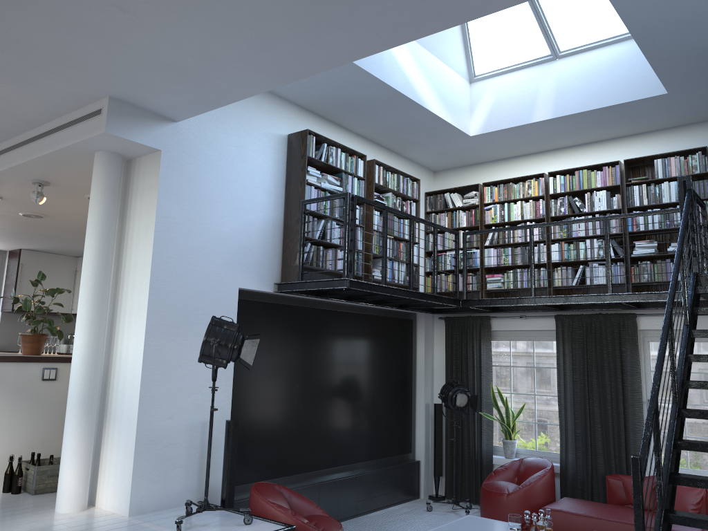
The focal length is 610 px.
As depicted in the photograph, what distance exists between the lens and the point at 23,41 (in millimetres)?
4138

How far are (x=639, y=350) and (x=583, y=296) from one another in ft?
3.99

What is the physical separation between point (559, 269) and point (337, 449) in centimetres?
321

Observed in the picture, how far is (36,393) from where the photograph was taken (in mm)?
5925

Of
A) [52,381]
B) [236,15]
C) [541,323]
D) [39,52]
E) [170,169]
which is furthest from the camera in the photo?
[541,323]

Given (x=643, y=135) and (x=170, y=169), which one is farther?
(x=643, y=135)

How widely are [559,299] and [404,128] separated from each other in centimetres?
268

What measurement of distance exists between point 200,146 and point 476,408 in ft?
14.4

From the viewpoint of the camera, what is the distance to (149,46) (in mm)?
4155

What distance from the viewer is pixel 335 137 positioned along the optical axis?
7.29m

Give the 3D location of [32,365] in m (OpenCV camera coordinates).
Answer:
(-3.10, 1.20, 5.92)

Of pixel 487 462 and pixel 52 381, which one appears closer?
pixel 52 381

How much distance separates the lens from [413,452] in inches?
321

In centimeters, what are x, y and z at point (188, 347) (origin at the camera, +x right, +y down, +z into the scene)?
(-145, 93, 537)

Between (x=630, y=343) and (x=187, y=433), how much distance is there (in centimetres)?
488

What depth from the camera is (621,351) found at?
7.01m

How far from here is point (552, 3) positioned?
6.55 metres

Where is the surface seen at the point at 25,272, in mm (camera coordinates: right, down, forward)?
(-5854, 568, 10932)

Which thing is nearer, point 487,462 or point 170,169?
point 170,169

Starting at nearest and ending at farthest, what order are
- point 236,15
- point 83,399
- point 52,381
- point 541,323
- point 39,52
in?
point 236,15 < point 39,52 < point 83,399 < point 52,381 < point 541,323

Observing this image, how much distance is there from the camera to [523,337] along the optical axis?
26.1 feet

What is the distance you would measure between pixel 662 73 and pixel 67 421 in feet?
20.1

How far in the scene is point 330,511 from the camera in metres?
6.67
